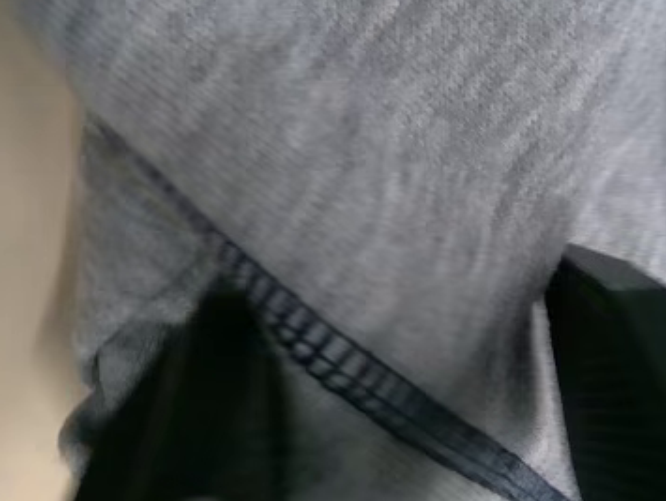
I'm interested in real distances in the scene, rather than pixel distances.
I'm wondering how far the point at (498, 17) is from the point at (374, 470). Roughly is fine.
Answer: 5 centimeters
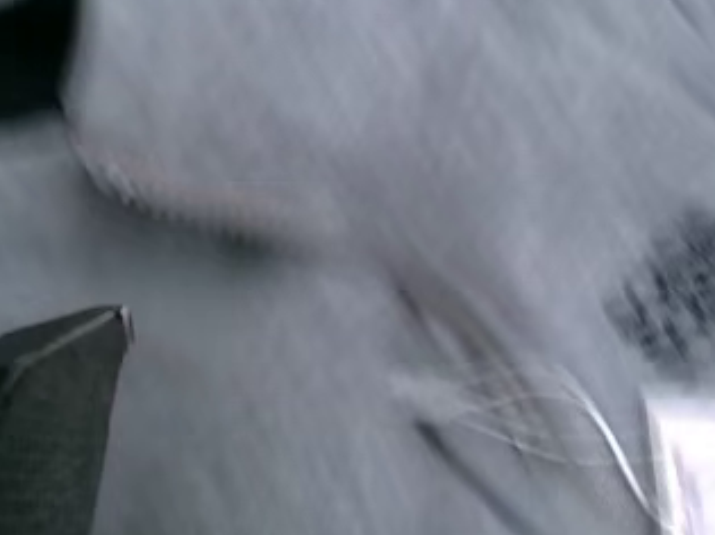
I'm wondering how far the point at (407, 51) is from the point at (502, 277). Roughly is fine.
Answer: 6 centimeters
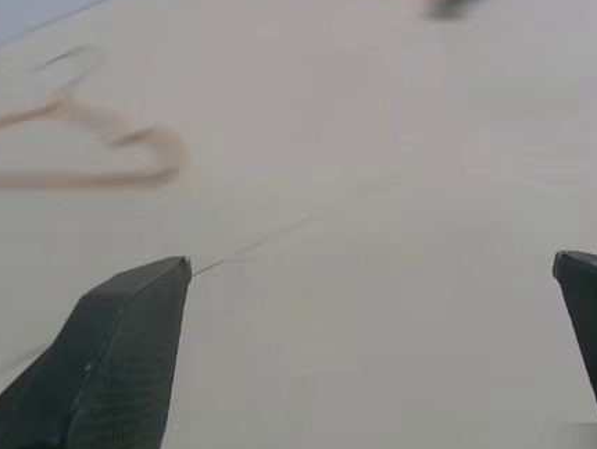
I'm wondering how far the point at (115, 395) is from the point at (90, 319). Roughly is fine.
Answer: 1 centimeter
